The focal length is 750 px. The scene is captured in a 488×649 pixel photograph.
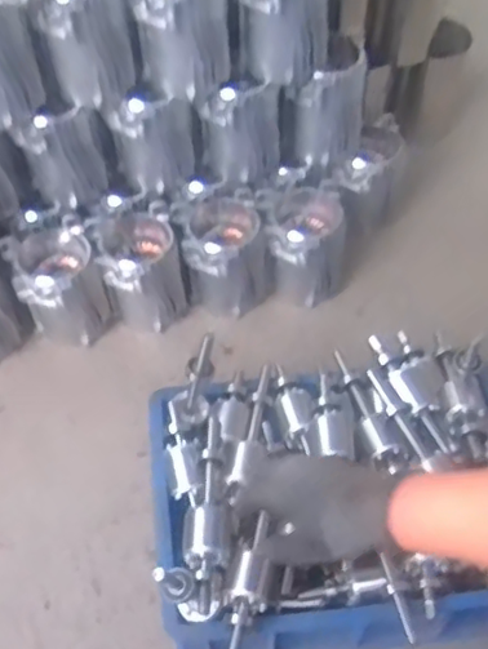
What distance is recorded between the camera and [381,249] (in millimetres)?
1199

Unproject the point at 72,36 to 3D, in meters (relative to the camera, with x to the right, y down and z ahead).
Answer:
(-0.188, -0.309, 0.895)

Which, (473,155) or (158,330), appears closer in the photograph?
(158,330)

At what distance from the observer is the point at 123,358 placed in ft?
3.489

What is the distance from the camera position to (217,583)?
0.687m

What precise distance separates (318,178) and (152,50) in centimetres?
28.7

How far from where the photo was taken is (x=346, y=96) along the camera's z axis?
1043 mm

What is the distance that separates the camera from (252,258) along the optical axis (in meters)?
1.087

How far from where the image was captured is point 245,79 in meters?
1.041

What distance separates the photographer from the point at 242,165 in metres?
1.076

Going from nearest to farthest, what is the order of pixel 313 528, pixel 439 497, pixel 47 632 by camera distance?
pixel 439 497 → pixel 313 528 → pixel 47 632

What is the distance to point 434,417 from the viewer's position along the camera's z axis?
78.8 cm

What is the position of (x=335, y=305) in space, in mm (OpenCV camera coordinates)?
(136, -25, 1141)

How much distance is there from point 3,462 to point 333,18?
0.760 meters

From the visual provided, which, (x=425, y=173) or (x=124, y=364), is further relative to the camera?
(x=425, y=173)

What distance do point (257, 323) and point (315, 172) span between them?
227 millimetres

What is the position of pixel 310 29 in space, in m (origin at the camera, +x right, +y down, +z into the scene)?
(0.078, -0.339, 0.953)

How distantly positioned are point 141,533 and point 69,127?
20.15 inches

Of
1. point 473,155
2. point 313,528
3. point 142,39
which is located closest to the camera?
point 313,528

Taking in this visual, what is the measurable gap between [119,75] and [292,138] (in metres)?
0.261

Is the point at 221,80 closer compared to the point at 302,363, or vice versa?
the point at 221,80

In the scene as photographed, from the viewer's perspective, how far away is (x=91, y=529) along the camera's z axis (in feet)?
2.958

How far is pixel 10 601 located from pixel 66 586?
2.56 inches
